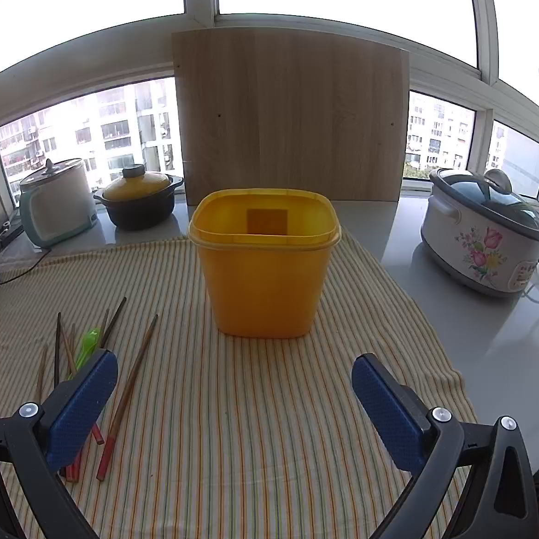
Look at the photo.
### Tell me the width of the yellow plastic container in the real world. Roughly is fine. Answer in a sentence.
I'd say 12 centimetres.

### Longest side of the yellow plastic container — how long? Roughly is fine. Tell me briefly.
Somewhere around 17 centimetres.

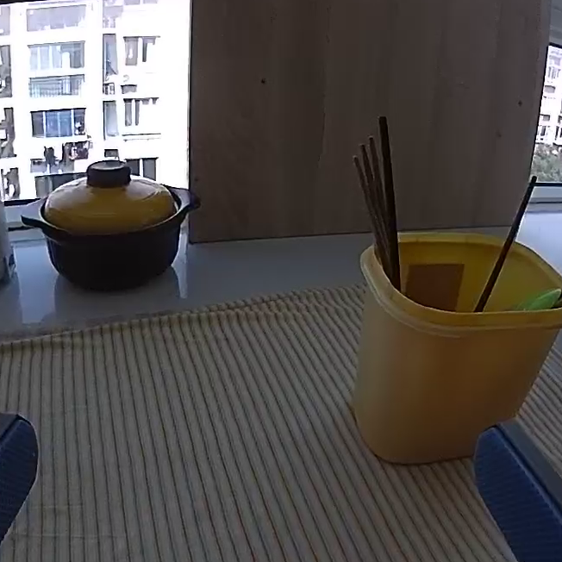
### Longest side of the yellow lid — how long? Roughly is fine. Tell me briefly.
Somewhere around 14 centimetres.

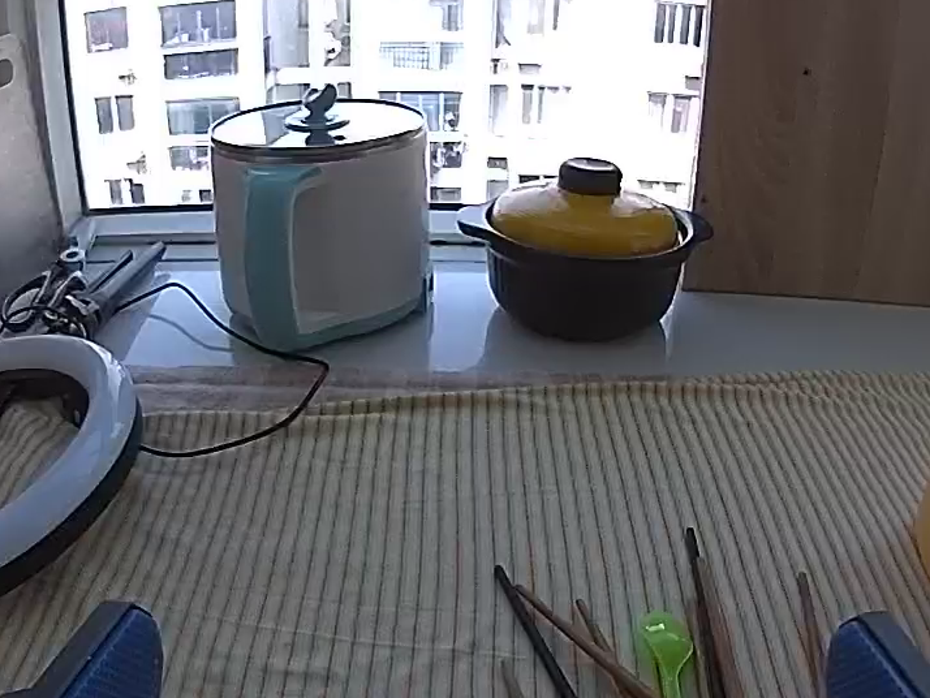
### Longest side of the yellow-lidded pot at (582, 211) — how long? Roughly is fine. Tell me briefly.
Somewhere around 14 centimetres.

